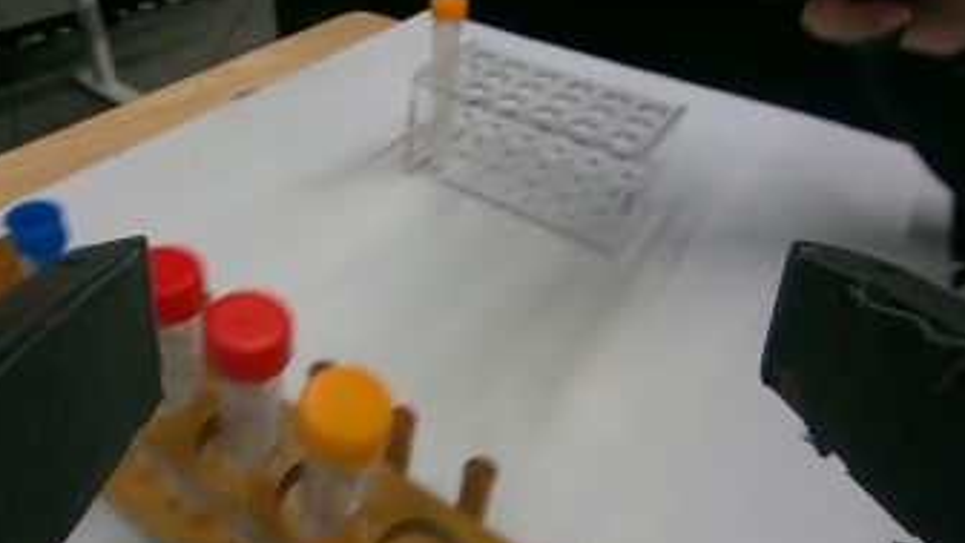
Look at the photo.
Side to side, the width of the orange-capped tube at <346, 406> is about 0.017 m.
In reality, the red cap at <248, 320> is 0.019 m wide.
